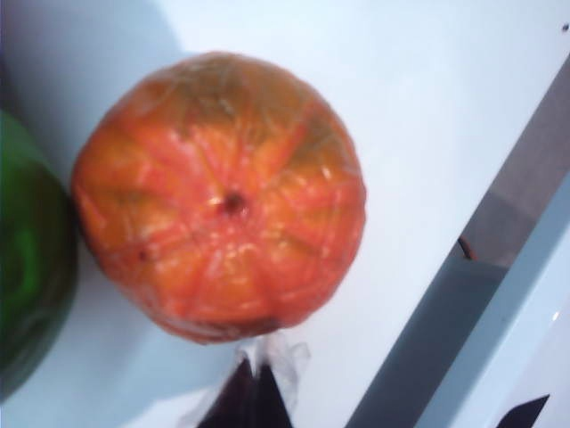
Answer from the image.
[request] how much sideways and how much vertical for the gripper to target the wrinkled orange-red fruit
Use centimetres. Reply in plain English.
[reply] The in-plane displacement between the gripper axis and the wrinkled orange-red fruit amounts to 0.5 centimeters left and 4.7 centimeters up.
